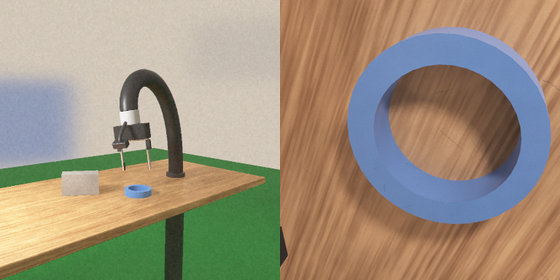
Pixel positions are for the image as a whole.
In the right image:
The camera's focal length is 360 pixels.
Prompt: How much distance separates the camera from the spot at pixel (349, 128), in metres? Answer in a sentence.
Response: In this image, the depth of the spot at pixel (349, 128) is roughly 0.196 metres.

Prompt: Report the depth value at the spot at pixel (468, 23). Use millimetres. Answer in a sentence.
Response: The camera is separated from the spot at pixel (468, 23) by 182 millimetres.

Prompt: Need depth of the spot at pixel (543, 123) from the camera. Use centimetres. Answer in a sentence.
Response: Seen from the camera, the spot at pixel (543, 123) lies at a depth of 16.8 centimetres.

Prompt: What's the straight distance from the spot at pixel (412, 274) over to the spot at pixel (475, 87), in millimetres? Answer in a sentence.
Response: The distance separating the spot at pixel (412, 274) and the spot at pixel (475, 87) is roughly 144 millimetres.

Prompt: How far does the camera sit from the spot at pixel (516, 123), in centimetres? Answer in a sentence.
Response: The camera sees the spot at pixel (516, 123) at a depth of 19.7 centimetres.

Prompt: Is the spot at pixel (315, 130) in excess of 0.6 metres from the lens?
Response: No

